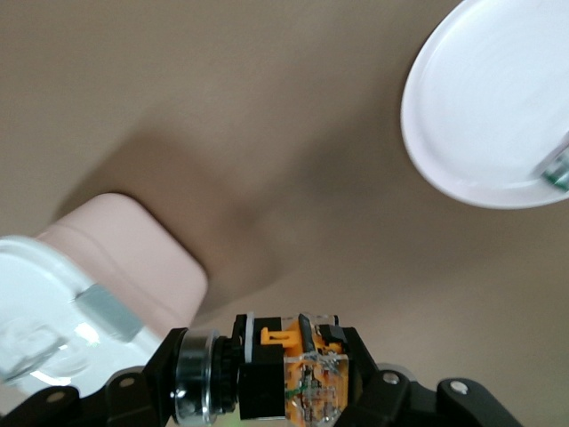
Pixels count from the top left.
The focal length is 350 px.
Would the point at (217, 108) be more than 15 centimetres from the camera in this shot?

Yes

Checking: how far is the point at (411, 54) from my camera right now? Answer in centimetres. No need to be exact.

It's roughly 28 centimetres from the lens.

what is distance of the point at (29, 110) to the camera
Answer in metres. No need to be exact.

The point at (29, 110) sits about 0.41 metres away.

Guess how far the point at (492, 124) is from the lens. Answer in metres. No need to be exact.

Somewhere near 0.28 metres.

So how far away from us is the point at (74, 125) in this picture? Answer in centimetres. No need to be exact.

40 centimetres.

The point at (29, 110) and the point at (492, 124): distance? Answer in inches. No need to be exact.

approx 20 inches

